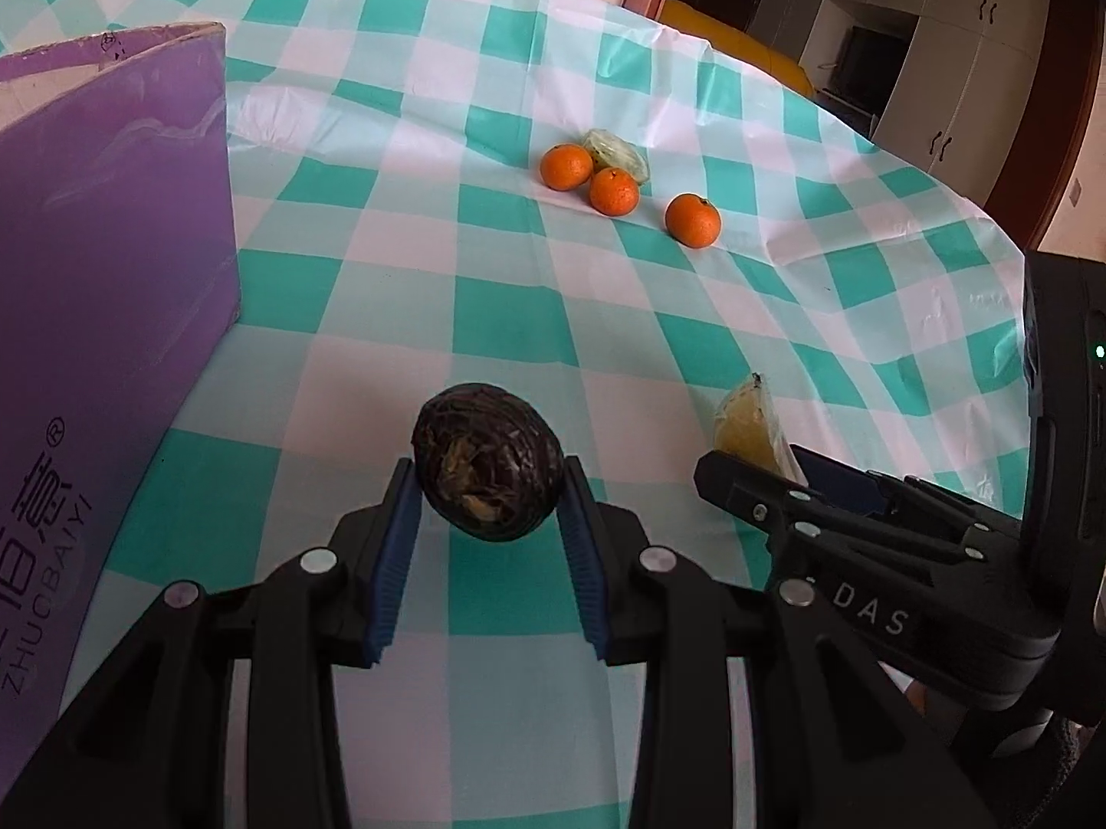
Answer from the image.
Operator: Going to the orange seen at [694, 220] after the dark wrinkled fruit seen at [486, 452], would the gripper head right or left?
A) left
B) right
Robot: B) right
Operator: Suppose the orange seen at [694, 220] is to be moved into the dark wrinkled fruit seen at [486, 452]'s column of the photo. Is the needed shift toward the left?
A) yes
B) no
Robot: A) yes
Operator: Moving straight from the camera at a steady speed, which of the dark wrinkled fruit seen at [486, 452] or the orange seen at [694, 220] would be reached later?
A) the dark wrinkled fruit
B) the orange
Robot: B) the orange
Operator: Is the sign of range_to(the dark wrinkled fruit seen at [486, 452]) minus range_to(the orange seen at [694, 220]) negative or positive?
A) positive
B) negative
Robot: B) negative
